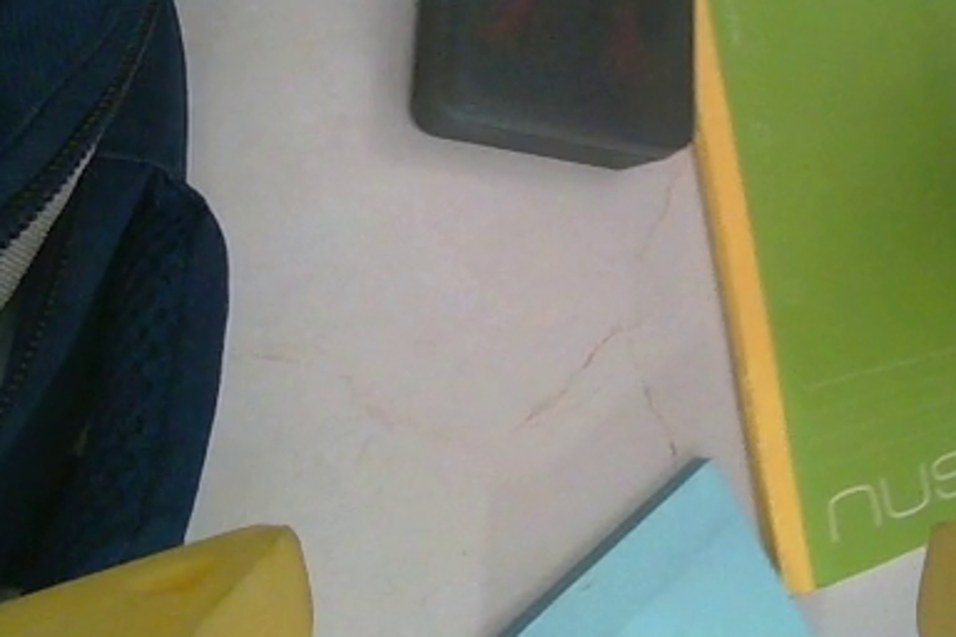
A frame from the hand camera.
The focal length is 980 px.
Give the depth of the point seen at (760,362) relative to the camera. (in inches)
10.8 inches
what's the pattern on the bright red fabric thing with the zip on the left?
the zipped fabric thing on the left is navy blue, not bright red.
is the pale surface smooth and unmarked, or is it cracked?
it has thin, crack-like lines running across it.
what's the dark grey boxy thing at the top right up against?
the green book-like thing
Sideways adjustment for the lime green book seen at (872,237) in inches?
3.2 inches to the right
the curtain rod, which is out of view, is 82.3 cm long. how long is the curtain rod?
82.3 cm
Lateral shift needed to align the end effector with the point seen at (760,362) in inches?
1.6 inches to the right
